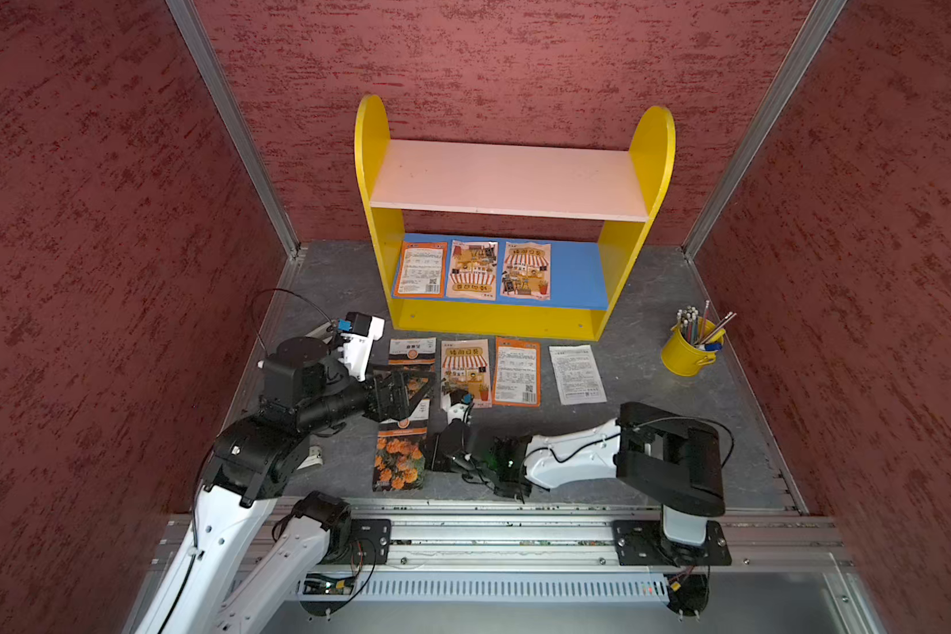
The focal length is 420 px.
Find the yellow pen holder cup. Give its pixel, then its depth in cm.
(685, 360), 91.1 cm
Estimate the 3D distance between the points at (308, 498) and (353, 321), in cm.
33.0
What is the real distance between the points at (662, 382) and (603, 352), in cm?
14.6
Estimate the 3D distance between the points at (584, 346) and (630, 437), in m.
0.525
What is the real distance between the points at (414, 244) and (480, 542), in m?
0.652
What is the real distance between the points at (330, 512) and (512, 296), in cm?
54.0
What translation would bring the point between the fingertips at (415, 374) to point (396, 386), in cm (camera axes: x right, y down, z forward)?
-1.5, -0.1, -8.2
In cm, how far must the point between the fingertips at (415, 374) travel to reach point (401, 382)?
10.1
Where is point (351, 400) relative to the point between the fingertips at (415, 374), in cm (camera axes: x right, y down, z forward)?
-7.0, 1.2, -10.4
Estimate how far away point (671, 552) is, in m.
0.662
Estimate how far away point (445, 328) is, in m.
1.042
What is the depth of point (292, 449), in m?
0.457
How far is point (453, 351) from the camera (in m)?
1.008
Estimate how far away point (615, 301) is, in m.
0.903
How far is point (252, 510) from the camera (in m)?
0.422
